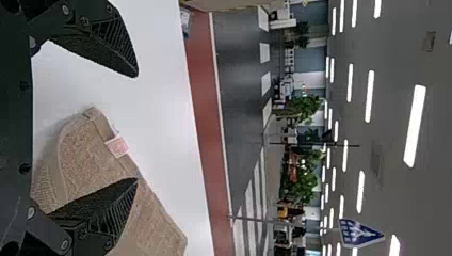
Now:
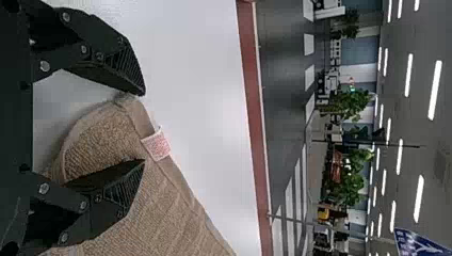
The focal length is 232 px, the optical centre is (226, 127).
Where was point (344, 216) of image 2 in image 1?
[301, 213]
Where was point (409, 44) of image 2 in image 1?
[350, 55]
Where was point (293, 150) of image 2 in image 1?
[252, 154]
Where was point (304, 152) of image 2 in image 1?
[262, 154]
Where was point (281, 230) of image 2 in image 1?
[243, 231]
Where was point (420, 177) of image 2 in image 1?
[361, 172]
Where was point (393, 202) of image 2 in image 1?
[341, 196]
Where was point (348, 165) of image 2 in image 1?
[303, 166]
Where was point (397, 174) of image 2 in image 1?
[343, 171]
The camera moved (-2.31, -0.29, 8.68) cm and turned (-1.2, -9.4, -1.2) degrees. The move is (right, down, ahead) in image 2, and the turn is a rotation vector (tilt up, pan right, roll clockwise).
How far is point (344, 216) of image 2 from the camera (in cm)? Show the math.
Same point in image 1: (301, 213)
Lens distortion: small
Corrected for the turn = (301, 213) rotated by (1.2, 9.4, 1.2) degrees = (343, 215)
Parallax in x = 343 - 344 = -1 px, too small to triangulate
Estimated depth: about 875.2 cm
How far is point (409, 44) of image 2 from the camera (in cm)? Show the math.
Same point in image 1: (350, 55)
Lens distortion: small
Corrected for the turn = (350, 55) rotated by (1.2, 9.4, 1.2) degrees = (407, 44)
Parallax in x = 407 - 409 = -2 px, too small to triangulate
Estimated depth: about 664.8 cm
